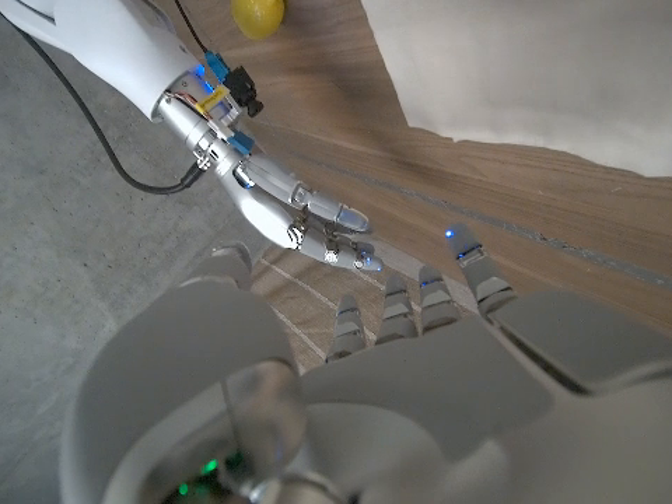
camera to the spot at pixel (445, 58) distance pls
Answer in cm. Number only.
29.5
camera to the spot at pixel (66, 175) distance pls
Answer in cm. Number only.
83.8
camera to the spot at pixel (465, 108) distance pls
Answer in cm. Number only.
32.2
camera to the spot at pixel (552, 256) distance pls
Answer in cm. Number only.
40.6
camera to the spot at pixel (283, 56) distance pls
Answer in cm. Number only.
50.4
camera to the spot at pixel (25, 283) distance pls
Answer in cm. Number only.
84.2
